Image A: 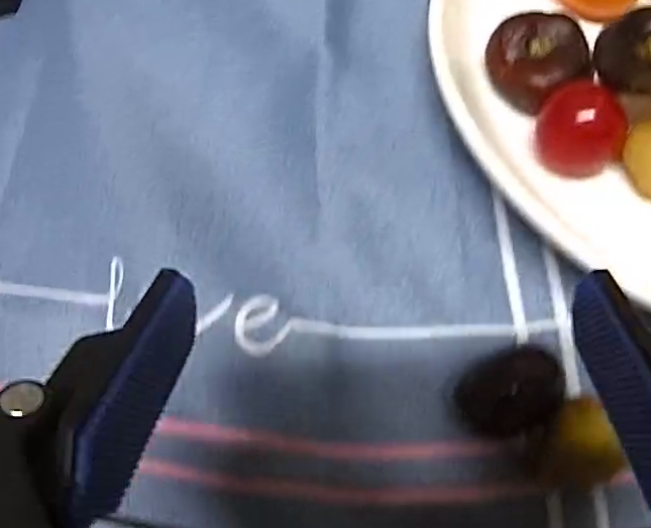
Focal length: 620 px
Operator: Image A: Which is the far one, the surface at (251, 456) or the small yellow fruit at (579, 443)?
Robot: surface at (251, 456)
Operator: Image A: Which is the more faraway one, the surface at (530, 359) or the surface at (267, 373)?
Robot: surface at (267, 373)
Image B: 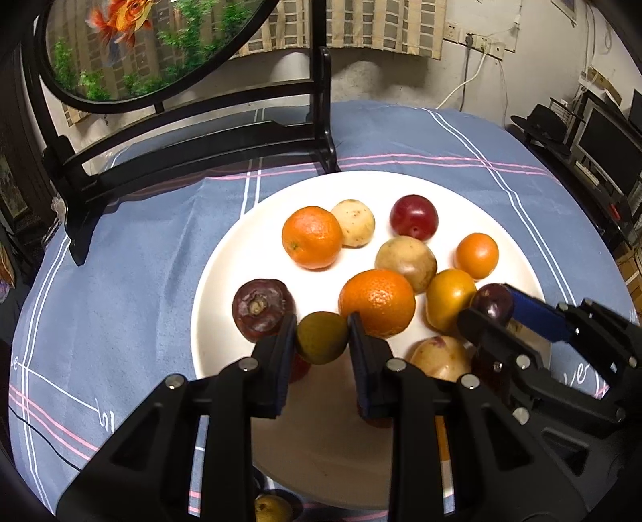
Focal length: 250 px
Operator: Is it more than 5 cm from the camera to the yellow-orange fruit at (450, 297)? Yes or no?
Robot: yes
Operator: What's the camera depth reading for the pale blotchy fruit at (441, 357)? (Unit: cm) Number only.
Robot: 11.4
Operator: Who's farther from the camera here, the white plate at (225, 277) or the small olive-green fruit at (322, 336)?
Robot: white plate
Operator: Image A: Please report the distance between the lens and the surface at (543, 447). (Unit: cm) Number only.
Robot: 16.2
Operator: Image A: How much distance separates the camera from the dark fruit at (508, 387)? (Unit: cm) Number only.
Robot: 15.9
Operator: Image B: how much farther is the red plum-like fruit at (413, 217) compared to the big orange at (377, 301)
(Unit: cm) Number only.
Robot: 5.1
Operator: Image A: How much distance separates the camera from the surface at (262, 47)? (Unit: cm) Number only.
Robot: 24.0
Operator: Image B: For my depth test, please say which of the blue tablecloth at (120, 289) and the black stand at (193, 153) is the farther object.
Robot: black stand
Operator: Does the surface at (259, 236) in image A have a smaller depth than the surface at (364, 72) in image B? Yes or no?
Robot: yes
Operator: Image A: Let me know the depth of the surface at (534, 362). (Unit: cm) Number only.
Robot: 16.1
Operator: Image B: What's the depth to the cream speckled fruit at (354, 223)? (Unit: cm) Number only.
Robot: 17.9
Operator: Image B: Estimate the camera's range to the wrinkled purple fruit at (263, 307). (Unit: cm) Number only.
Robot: 14.4
